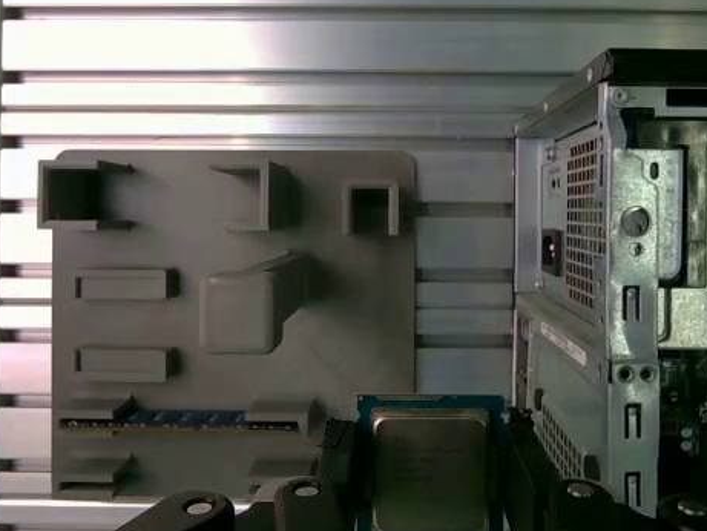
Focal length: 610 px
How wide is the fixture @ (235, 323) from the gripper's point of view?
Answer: 0.22 m
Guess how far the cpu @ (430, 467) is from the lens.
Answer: 0.15 m
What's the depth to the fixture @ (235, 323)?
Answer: 0.22 m
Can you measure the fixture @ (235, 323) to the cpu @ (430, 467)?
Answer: 0.10 m
